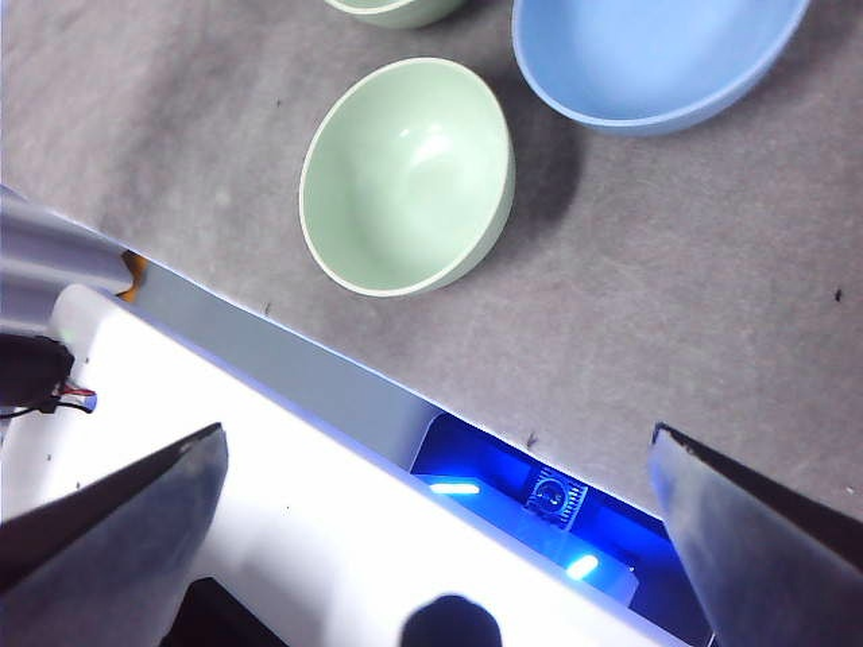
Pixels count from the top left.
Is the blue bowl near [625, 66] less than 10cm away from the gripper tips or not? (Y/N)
N.
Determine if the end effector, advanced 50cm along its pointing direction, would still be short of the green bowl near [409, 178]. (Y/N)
N.
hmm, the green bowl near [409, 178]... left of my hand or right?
left
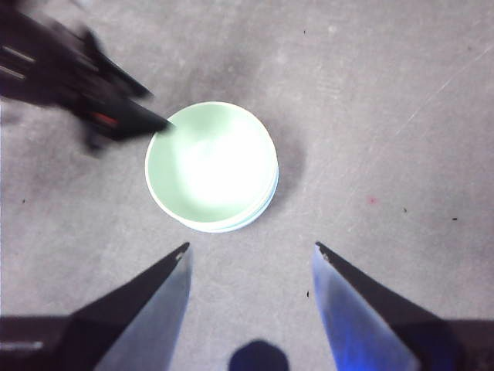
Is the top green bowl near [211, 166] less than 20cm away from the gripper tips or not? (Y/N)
N.
